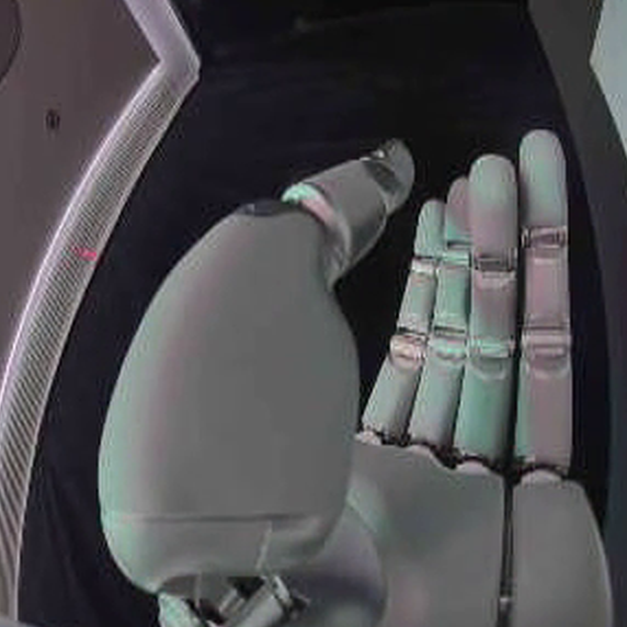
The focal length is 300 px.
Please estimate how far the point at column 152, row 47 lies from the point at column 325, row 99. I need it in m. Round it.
They're about 0.93 m apart.

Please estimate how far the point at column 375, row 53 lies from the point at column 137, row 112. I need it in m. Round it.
They're about 1.03 m apart.

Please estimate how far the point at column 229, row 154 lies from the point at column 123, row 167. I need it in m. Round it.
They're about 0.59 m apart.

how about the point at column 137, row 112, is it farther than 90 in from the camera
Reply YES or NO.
NO

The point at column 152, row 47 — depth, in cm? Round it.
103 cm from the camera.

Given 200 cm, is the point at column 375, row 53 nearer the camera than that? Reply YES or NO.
YES

